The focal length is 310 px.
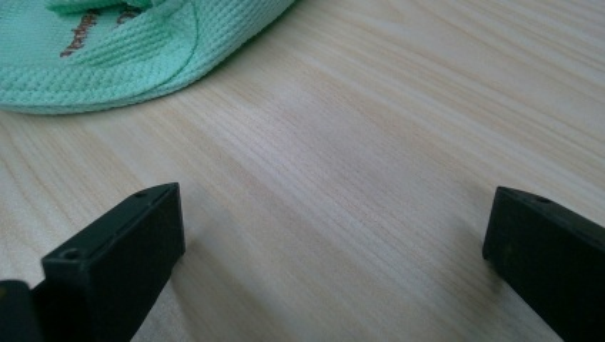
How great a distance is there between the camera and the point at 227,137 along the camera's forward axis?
0.12 metres

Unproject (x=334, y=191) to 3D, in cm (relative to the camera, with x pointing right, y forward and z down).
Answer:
(1.1, 10.6, 0.7)

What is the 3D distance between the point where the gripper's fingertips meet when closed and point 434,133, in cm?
4.6

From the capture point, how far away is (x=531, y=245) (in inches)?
2.74

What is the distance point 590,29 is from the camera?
0.14 m

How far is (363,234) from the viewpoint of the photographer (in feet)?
0.33

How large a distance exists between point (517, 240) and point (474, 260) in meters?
0.03

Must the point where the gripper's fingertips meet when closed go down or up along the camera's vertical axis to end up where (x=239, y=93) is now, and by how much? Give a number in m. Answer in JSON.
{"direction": "up", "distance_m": 0.038}

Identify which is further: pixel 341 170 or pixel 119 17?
pixel 119 17

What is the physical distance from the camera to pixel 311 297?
0.09 m

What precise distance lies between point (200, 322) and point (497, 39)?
165 mm

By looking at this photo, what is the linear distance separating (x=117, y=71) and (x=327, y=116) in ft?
0.28

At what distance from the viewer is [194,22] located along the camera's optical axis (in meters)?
0.12

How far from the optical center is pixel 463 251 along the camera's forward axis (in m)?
0.10

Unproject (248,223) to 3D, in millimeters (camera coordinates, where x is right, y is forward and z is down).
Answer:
(-17, 101, 17)

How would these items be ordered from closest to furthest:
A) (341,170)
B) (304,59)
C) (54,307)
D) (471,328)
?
1. (54,307)
2. (471,328)
3. (341,170)
4. (304,59)

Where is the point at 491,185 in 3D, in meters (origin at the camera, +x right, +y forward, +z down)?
(0.066, 0.107, 0.005)

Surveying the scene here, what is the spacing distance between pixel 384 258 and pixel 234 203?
0.169 ft

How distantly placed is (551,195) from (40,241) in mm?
169

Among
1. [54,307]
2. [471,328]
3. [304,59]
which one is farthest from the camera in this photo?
[304,59]

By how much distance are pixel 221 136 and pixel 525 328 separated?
0.11m

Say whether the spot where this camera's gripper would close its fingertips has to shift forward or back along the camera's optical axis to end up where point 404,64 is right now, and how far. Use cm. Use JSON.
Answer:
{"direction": "forward", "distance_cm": 2.1}

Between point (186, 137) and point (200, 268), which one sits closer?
point (200, 268)

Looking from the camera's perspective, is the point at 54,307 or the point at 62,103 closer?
the point at 54,307

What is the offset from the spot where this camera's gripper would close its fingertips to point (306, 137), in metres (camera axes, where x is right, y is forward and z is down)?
(-0.007, 0.003, -0.019)

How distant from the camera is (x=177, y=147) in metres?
0.11

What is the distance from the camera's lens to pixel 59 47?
13.5cm
